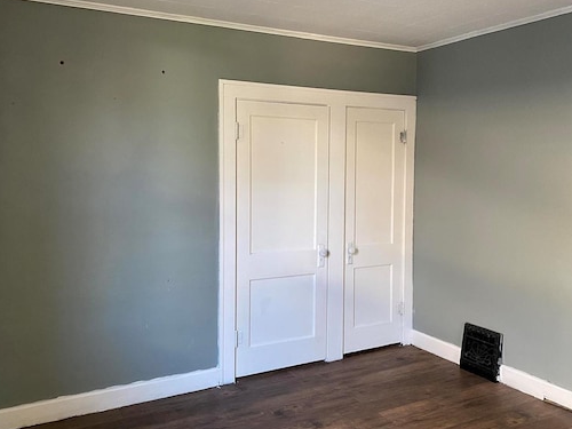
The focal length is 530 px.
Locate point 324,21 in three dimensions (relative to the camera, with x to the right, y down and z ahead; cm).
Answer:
(25, -127, 344)

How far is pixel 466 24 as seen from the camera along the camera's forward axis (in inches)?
137

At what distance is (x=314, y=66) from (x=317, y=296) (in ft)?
5.58

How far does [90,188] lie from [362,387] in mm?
2176

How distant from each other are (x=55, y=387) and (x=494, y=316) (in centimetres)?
288

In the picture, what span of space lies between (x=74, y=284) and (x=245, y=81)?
1.67m

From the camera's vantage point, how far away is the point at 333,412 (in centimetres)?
326

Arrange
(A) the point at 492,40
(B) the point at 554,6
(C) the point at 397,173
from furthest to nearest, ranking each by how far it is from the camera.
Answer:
1. (C) the point at 397,173
2. (A) the point at 492,40
3. (B) the point at 554,6

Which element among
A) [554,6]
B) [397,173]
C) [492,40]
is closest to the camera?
[554,6]

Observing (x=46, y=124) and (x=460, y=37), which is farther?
(x=460, y=37)

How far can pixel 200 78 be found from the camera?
11.4 feet

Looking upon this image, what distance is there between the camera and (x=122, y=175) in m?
3.32

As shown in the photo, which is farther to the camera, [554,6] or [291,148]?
[291,148]

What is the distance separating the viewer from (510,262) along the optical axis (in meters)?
3.55

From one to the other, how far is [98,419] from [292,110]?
2324 mm

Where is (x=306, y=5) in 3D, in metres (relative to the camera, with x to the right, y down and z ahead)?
(0.12, -1.23, 3.10)

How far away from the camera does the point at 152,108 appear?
3.37 m

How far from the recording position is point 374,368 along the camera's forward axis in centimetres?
394

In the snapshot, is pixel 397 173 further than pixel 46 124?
Yes

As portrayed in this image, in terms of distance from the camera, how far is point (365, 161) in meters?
4.13

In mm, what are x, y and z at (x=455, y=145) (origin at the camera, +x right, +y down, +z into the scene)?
(1286, -520, 3953)

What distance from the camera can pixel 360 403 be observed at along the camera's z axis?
338cm

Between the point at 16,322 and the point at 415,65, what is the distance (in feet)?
11.1
